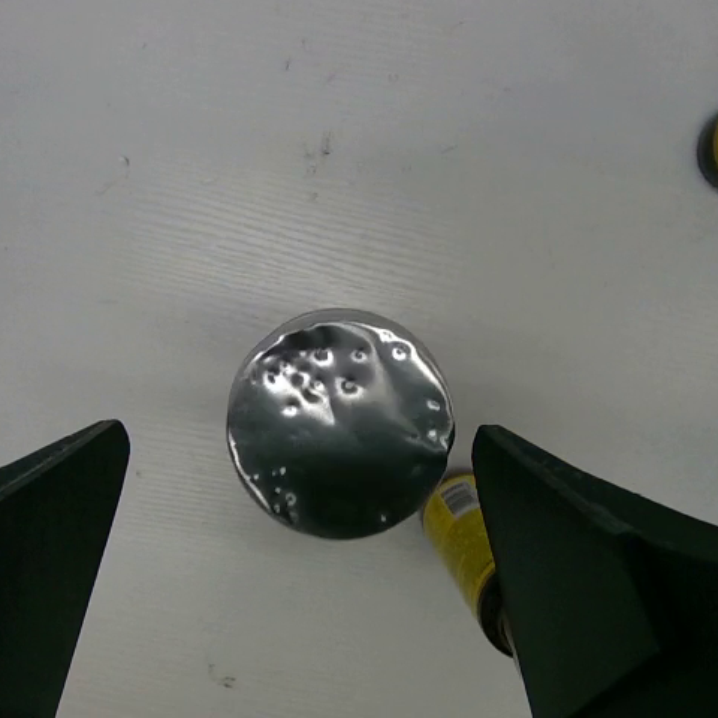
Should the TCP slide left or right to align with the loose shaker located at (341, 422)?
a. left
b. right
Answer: b. right
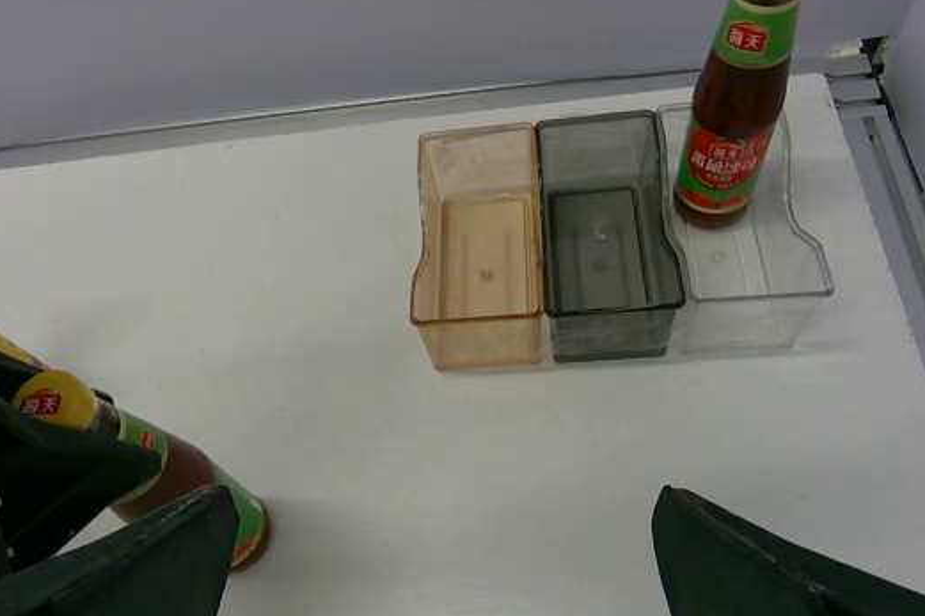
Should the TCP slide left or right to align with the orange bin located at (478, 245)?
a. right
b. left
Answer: a. right
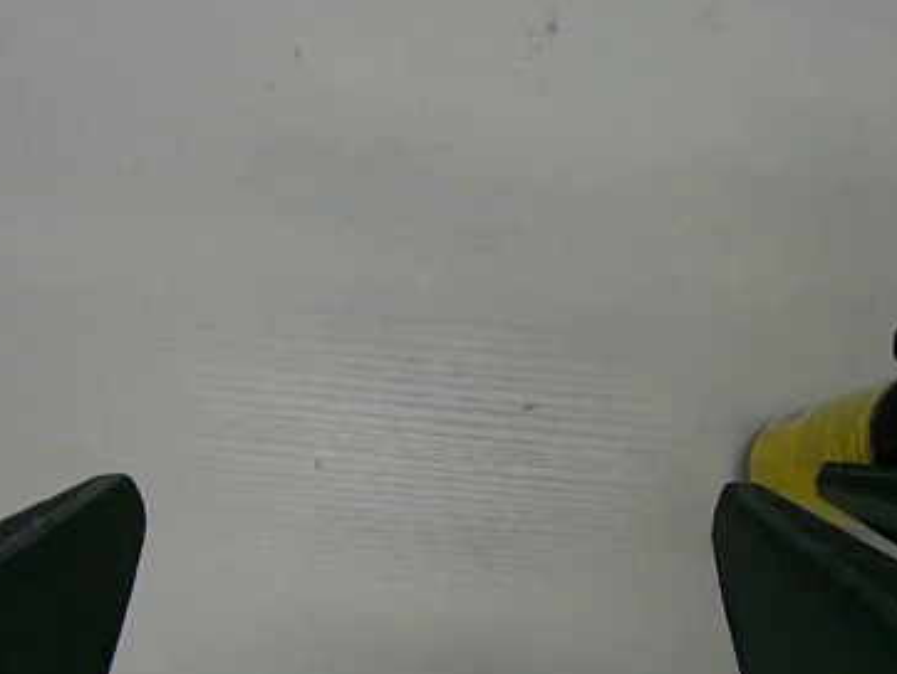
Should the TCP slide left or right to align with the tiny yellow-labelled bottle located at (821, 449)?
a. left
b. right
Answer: b. right
